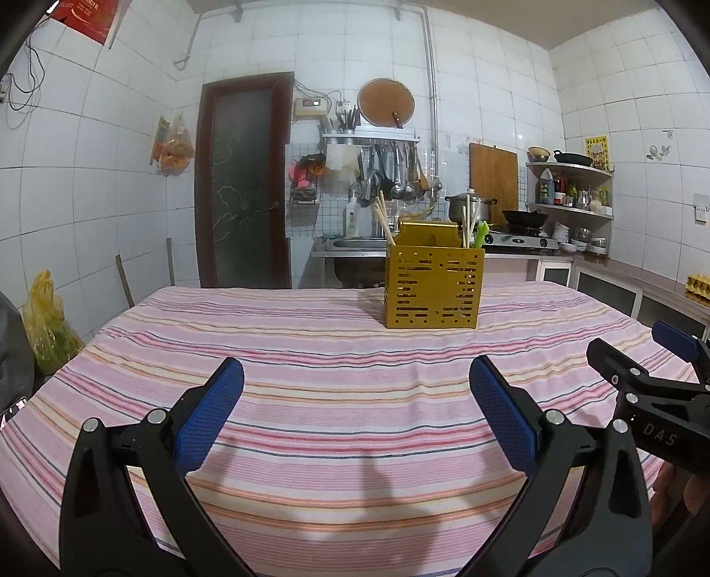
1. Please verify whether the lens is less than 4000 mm from the point at (274,270). Yes or no?
yes
2. Locate a yellow utensil holder with one point. Not visible? Then just say "unknown".
(434,287)
3. The striped tablecloth at (311,355) closer than 200 mm to the lens? Yes or no? Not visible? Then just say "unknown".
no
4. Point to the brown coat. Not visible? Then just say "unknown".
unknown
